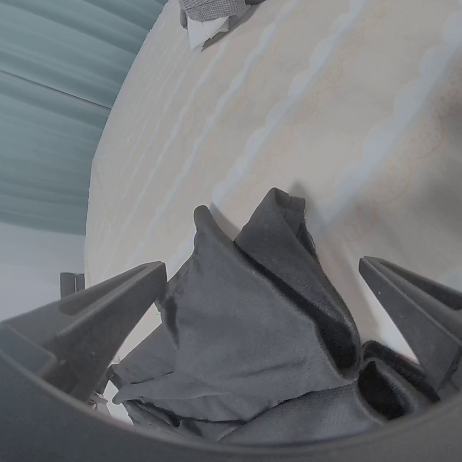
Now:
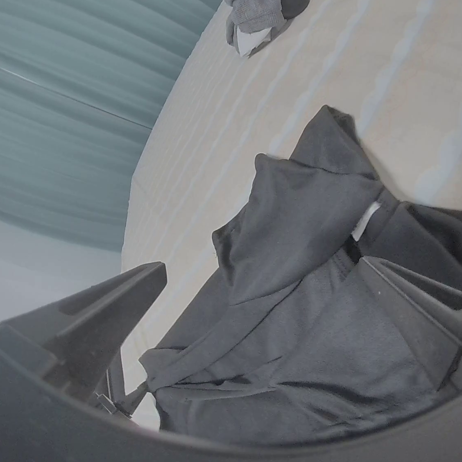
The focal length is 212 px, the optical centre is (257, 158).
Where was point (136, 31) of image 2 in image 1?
[95, 2]
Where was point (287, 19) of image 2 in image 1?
[251, 4]
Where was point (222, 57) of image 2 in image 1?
[177, 42]
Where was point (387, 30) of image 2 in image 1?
[394, 55]
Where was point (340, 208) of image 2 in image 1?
[287, 329]
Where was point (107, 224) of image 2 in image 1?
[73, 209]
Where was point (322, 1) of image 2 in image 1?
out of view
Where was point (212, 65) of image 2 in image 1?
[168, 49]
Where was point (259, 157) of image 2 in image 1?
[199, 212]
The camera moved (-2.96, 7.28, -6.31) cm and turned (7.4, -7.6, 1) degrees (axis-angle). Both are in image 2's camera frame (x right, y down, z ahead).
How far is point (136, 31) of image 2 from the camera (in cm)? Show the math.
Match in image 1: (95, 2)
Lens distortion: too large to triangulate
Depth by eye ≈ 118.6 cm
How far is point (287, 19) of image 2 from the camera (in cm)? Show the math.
Match in image 1: (251, 4)
Lens distortion: too large to triangulate
Depth by eye ≈ 32.5 cm
